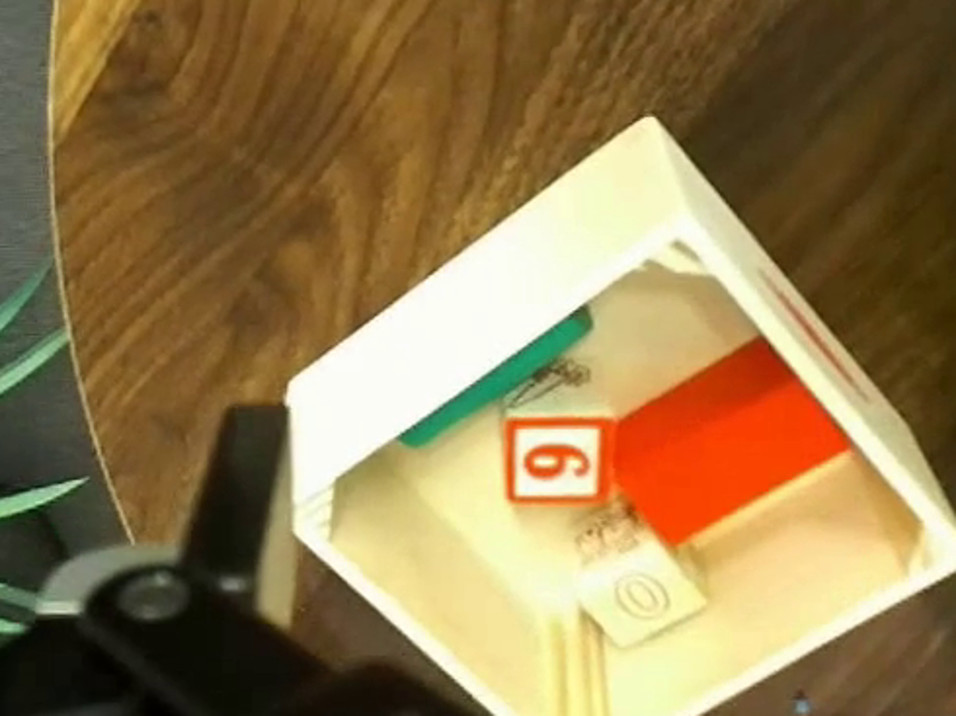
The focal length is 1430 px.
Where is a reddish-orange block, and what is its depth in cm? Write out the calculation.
Pixel: (736, 430)
Edges: (686, 380), (752, 499)
Size in the image = sqrt((752 - 686)**2 + (499 - 380)**2) = 136 px
Real size ~ 3.8 cm
Distance from the camera = focal length * real size / size in the image = 1430 * 3.8 / 136 = 40.0 cm
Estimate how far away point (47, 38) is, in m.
1.05
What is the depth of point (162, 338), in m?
0.42
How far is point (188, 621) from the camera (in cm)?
11.1
